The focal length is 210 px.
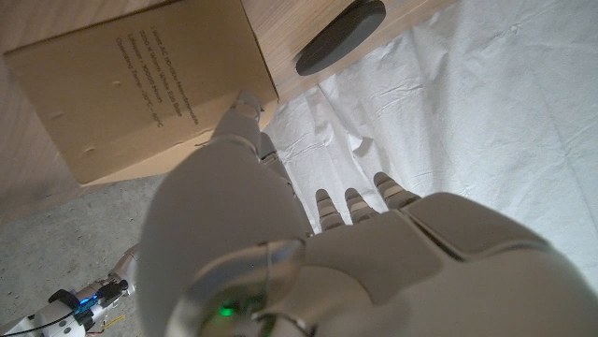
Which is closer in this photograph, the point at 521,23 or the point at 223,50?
the point at 223,50

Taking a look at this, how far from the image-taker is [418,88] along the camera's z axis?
594 millimetres

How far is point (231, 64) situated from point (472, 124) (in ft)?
2.16

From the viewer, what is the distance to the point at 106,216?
2.322ft

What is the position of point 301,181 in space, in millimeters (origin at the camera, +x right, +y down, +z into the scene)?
(5, 9, 890)

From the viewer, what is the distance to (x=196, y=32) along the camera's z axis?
0.481ft

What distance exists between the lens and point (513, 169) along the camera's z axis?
0.55 m

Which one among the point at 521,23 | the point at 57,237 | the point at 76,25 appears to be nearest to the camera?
the point at 76,25

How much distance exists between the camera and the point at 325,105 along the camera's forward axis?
2.379 feet

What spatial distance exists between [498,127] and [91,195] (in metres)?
1.22

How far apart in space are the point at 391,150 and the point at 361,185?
6.42 inches

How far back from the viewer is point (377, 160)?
27.72 inches

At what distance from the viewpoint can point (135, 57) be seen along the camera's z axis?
13.8 cm

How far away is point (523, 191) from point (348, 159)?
483 mm

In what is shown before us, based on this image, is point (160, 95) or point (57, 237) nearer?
point (160, 95)

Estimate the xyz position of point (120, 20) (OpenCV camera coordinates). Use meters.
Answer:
(-0.118, -0.095, 0.135)

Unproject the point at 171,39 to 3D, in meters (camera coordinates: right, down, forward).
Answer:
(-0.089, -0.088, 0.143)

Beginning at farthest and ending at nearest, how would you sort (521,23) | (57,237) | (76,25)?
(57,237)
(521,23)
(76,25)

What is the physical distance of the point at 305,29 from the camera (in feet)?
0.90

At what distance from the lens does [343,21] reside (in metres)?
0.27

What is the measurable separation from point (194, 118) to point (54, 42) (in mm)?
85

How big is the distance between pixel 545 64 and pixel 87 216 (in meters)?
1.31

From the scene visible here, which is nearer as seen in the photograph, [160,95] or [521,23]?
[160,95]
